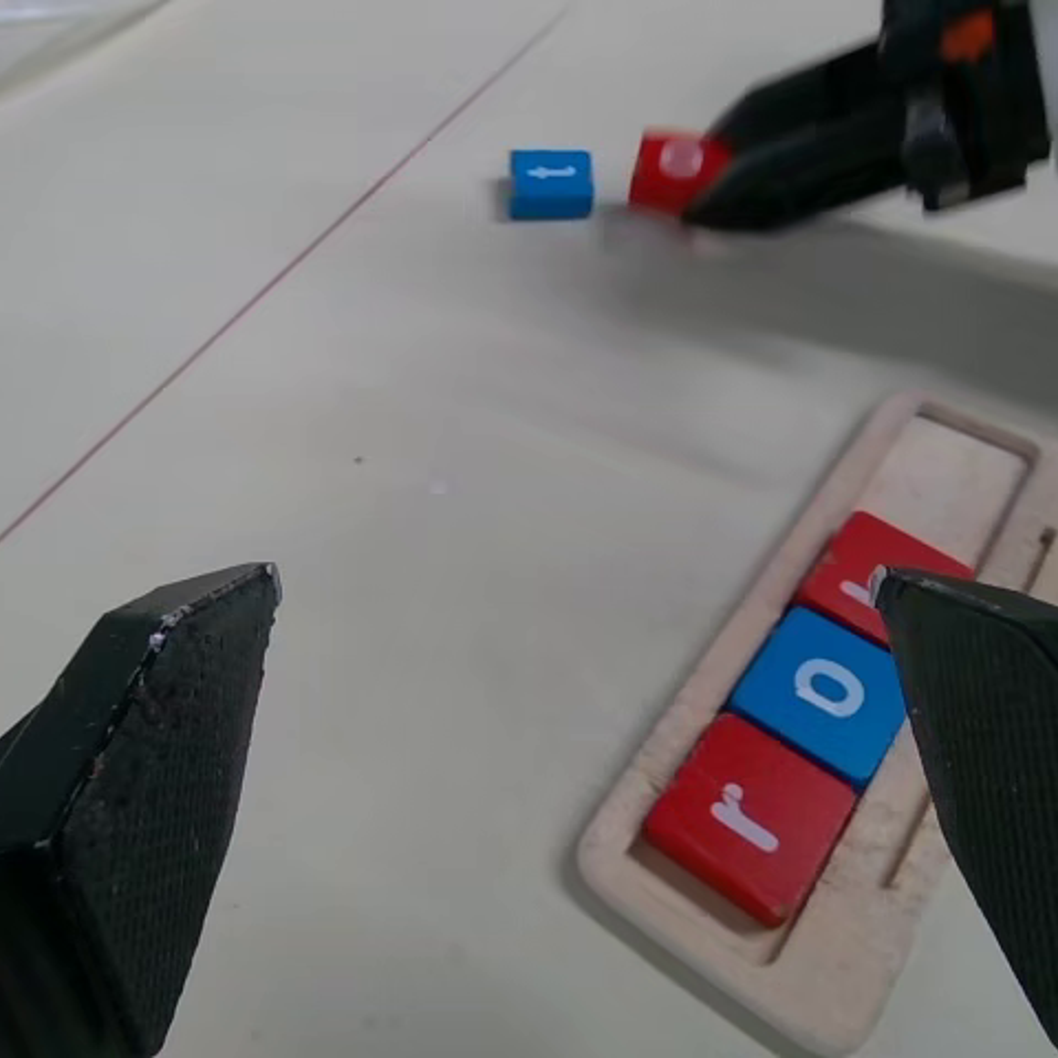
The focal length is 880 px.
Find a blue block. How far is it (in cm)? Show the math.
Position in the image: (818, 684)
Opposite edges: (763, 651), (894, 733)
Size in the image = √((894 - 763)² + (733 - 651)²) = 155 px
Actual size ≈ 3.0 cm
Distance = focal length · actual size / size in the image = 880 · 3.0 / 155 = 17.0 cm
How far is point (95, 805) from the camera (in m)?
0.061
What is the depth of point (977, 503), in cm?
21.5
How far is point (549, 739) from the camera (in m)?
0.186
